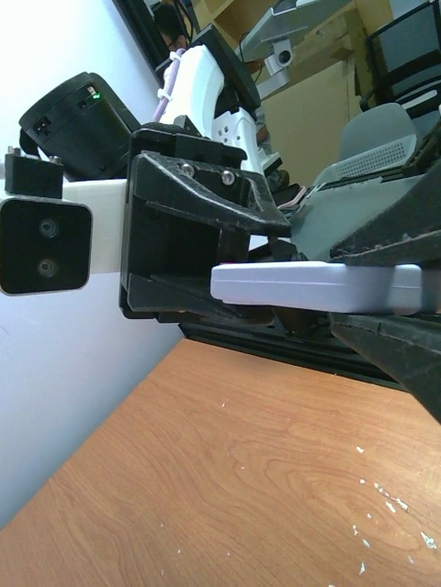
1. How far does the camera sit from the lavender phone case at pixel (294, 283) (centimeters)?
9.1
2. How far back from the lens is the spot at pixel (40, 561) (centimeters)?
44.9
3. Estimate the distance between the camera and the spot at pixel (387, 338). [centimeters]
6.3
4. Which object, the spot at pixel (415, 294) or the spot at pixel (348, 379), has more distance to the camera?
spot at pixel (348, 379)
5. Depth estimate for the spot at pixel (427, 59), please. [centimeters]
208.8
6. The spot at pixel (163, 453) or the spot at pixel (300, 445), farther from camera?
spot at pixel (163, 453)
